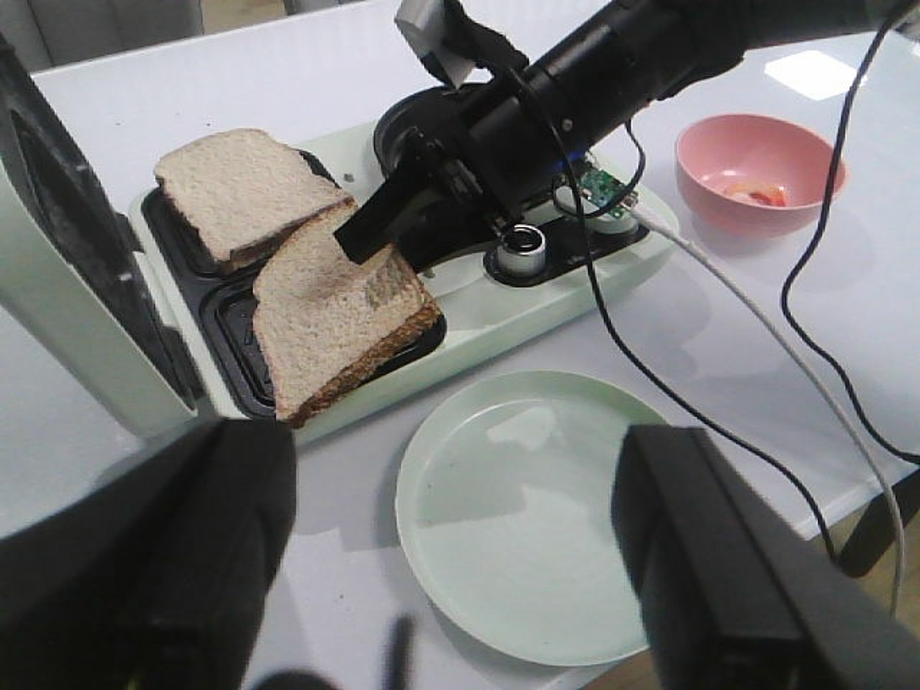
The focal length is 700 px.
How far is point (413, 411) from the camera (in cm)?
47.6
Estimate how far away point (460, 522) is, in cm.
41.5
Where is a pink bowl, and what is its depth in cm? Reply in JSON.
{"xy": [752, 171], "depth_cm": 63.1}
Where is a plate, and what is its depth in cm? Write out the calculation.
Pixel: (506, 473)
Edges: (514, 656), (536, 371)
Size in the image = √((536 - 514)² + (656 - 371)²) = 286 px
Physical size ≈ 17.7 cm
Distance = focal length · physical size / size in the image = 700 · 17.7 / 286 = 43.3 cm
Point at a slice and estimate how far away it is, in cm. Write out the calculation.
Pixel: (334, 316)
Edges: (265, 357), (397, 252)
Size in the image = √((397 - 265)² + (357 - 252)²) = 169 px
Physical size ≈ 9.9 cm
Distance = focal length · physical size / size in the image = 700 · 9.9 / 169 = 41.0 cm
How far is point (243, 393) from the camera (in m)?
0.42
